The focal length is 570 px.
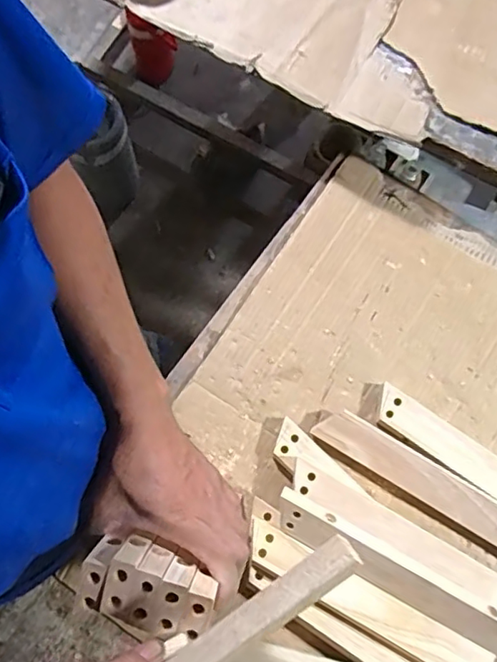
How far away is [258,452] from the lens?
0.689 meters

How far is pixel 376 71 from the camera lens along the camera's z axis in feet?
2.442

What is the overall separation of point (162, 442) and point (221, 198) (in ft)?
3.973

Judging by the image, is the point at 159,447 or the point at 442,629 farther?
the point at 442,629

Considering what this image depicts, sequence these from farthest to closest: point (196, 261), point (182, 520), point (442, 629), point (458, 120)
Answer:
point (196, 261), point (458, 120), point (442, 629), point (182, 520)

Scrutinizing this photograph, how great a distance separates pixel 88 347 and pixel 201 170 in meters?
1.219

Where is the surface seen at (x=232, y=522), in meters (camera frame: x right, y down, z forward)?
(-0.014, 0.161, 0.457)

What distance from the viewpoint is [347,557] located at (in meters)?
0.330

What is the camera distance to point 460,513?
2.117 feet

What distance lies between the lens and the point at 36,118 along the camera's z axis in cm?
38.1

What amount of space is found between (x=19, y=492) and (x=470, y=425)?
53.9cm

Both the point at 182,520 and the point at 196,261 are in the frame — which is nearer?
the point at 182,520

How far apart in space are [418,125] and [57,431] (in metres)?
0.560

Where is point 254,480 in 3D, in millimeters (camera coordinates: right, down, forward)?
(5, 185, 676)

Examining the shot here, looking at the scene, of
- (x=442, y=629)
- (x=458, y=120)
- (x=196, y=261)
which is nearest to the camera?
(x=442, y=629)

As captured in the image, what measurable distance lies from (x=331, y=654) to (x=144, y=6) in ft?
2.673

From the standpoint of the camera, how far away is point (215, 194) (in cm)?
158.3

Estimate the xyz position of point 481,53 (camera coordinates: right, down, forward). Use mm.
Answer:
(284, -336, 752)

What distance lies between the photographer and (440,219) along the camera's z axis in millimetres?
774

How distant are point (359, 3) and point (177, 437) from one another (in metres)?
0.614

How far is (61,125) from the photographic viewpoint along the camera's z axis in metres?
0.396

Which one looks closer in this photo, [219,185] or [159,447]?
[159,447]

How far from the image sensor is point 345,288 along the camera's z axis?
0.743m
